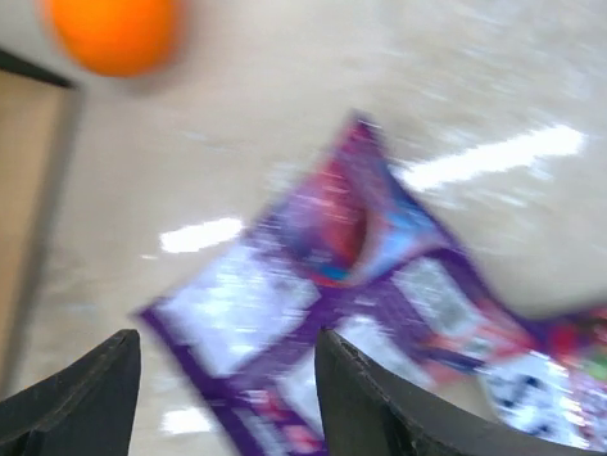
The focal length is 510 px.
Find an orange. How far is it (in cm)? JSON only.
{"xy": [112, 14], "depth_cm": 24.1}
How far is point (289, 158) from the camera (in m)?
0.277
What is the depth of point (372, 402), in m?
0.090
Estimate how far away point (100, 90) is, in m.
0.310
